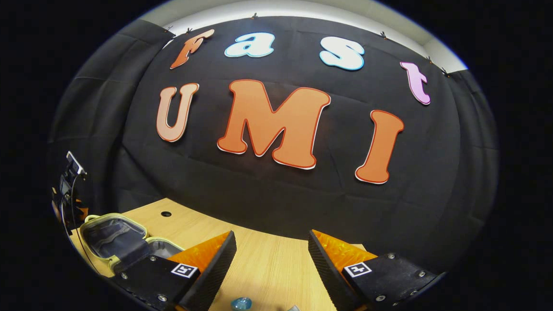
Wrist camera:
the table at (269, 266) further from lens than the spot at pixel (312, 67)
No.

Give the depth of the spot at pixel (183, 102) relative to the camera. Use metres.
Roughly 0.538m from the viewpoint.

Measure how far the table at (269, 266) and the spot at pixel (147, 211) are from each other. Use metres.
0.595m or so.

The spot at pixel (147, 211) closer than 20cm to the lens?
No.

